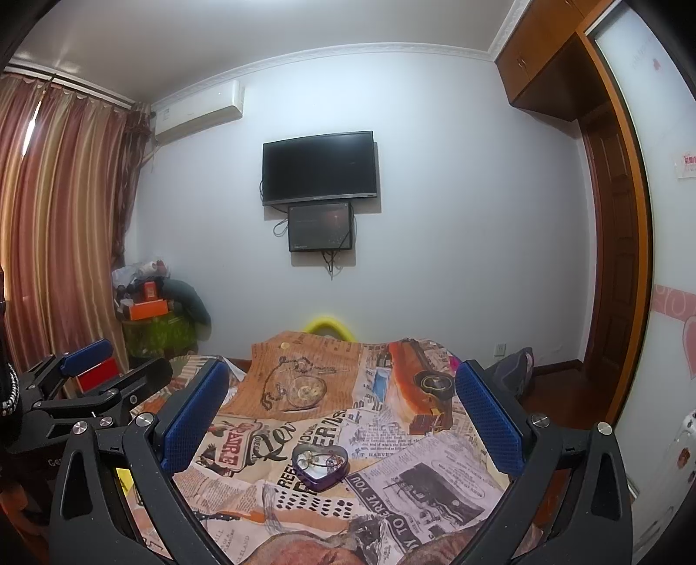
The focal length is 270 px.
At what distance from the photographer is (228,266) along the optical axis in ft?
5.874

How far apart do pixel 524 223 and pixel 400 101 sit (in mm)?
1179

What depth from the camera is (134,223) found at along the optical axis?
1.868 meters

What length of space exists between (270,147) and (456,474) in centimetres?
185.2

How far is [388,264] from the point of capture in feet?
5.381

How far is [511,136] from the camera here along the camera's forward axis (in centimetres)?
138.1

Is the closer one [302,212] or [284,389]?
[284,389]

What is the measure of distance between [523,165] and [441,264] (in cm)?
97.3

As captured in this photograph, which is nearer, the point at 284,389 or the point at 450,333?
the point at 284,389

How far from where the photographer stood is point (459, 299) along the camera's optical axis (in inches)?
63.35

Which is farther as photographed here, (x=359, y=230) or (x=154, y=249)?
(x=154, y=249)

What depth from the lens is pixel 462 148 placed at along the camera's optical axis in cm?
146.1

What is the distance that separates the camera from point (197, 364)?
1.188 m

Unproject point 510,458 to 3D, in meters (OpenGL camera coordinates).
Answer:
(0.060, -0.060, -0.065)

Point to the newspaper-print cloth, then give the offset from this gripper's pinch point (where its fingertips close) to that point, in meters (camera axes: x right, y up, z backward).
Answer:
(392, 439), offset (0.108, -0.276, -0.352)

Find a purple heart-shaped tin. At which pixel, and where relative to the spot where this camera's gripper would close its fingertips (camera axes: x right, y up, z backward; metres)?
(320, 466), offset (-0.033, -0.275, -0.263)

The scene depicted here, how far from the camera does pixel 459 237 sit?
155.2cm

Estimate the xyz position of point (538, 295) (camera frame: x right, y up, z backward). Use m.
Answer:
(1.414, -0.059, -1.518)

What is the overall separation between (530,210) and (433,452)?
68.66 inches
